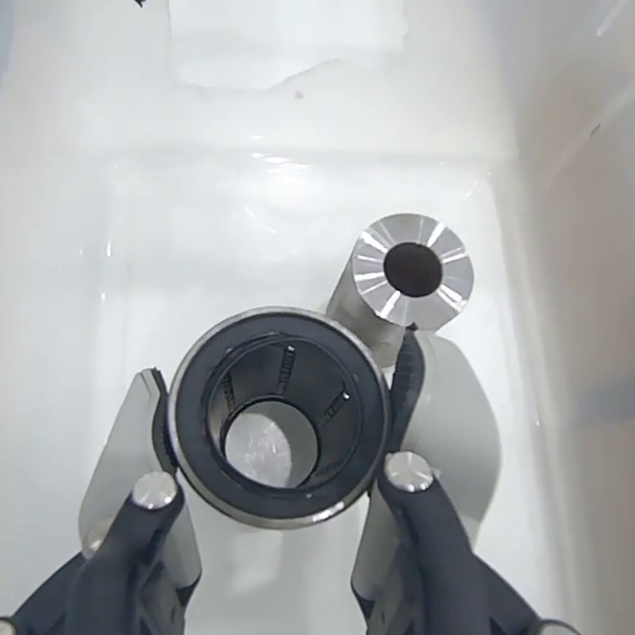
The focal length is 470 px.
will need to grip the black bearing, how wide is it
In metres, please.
0.049 metres
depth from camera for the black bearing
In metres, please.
0.108 metres
